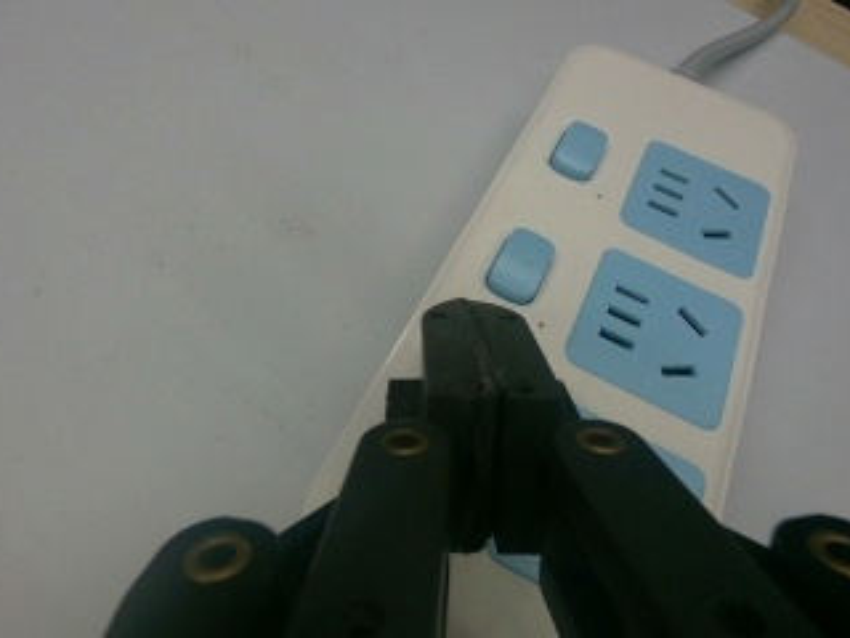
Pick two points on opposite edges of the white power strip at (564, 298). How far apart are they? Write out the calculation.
True size ≈ 7.2 cm
Edge pixels: (439, 273), (759, 339)
Size in the image = √((759 − 439)² + (339 − 273)²) = 327 px
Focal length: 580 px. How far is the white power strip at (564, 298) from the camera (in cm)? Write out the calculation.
Depth = focal length × true size ÷ size in the image = 580 × 7.2 ÷ 327 = 12.8 cm
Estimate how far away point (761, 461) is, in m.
0.145
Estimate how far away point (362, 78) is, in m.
0.196
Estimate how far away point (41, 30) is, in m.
0.189
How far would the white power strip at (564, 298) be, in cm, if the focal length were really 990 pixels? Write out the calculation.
Depth = focal length × true size ÷ size in the image = 990 × 7.2 ÷ 327 = 21.8 cm
